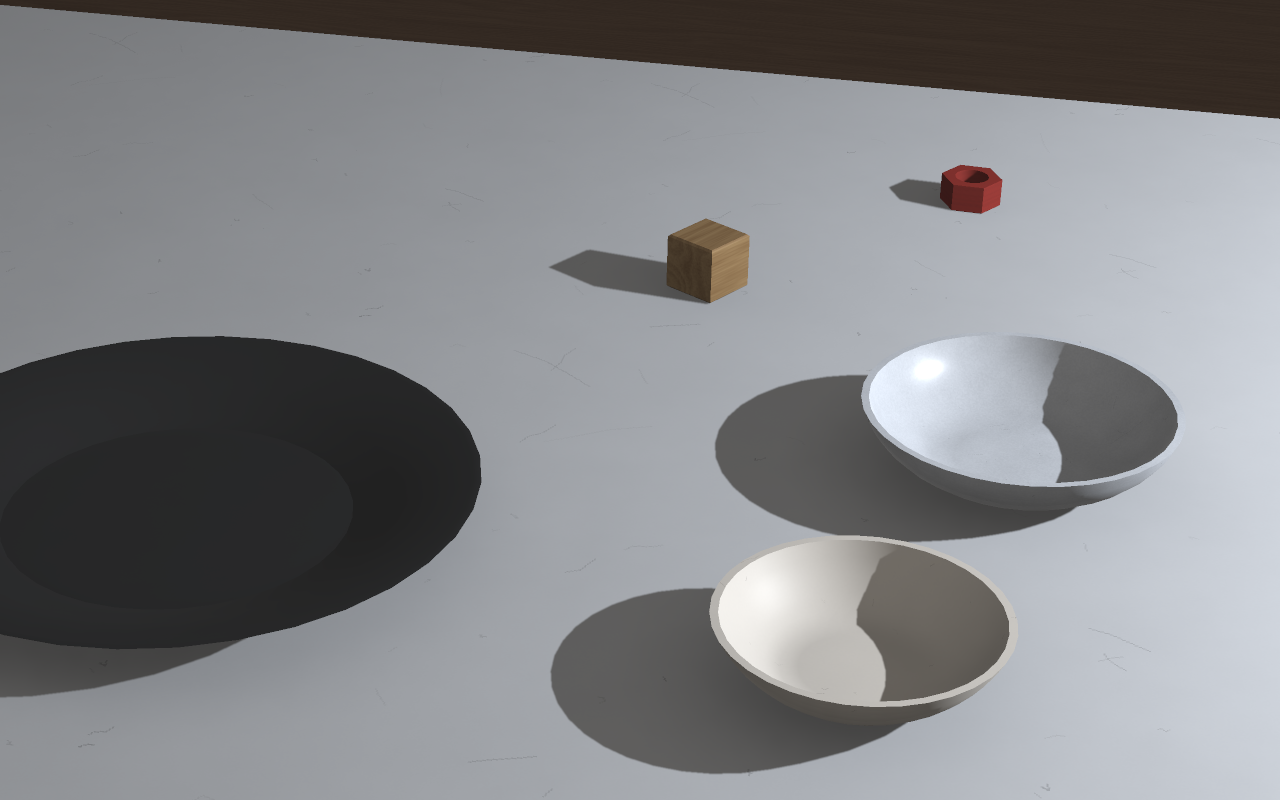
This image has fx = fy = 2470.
* **depth to the plate at <216, 489> (cm):** 94.5
* **estimated depth of the surface at <318, 597> (cm):** 86.2
* **depth at the cube at <707, 260> (cm):** 109.5
* **the surface at <713, 739> depth from viewpoint (cm):** 81.8
* **the nut at <971, 189> distance from viewpoint (cm):** 119.2
* **range the plate at <216, 489> to the bowl at <863, 628> (cm):** 25.7
* **the surface at <1103, 444>/the surface at <60, 615> farther from lens:** surface at <1103, 444>
* **range to the bowl at <863, 628> (cm):** 87.1
